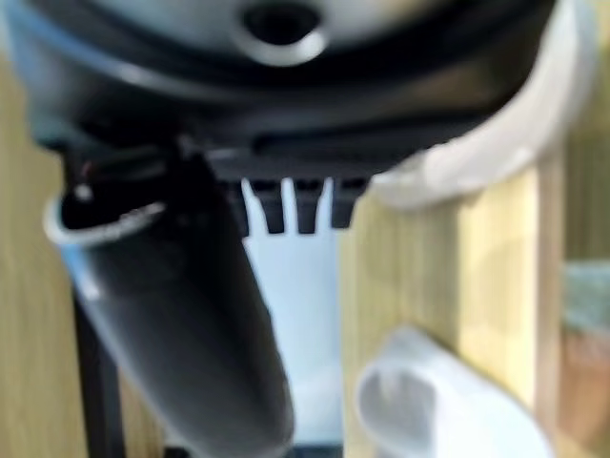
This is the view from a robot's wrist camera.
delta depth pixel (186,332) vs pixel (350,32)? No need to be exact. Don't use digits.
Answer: Two centimetres.
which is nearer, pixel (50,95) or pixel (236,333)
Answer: Pixel (50,95).
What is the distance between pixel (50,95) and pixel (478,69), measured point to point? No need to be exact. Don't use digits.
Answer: Seven centimetres.
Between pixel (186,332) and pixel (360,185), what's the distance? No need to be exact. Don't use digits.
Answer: Seven centimetres.
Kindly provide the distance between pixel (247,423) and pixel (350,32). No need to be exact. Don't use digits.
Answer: Nine centimetres.
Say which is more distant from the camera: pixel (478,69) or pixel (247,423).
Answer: Pixel (247,423).
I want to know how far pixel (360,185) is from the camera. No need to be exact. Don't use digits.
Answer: Ten centimetres.
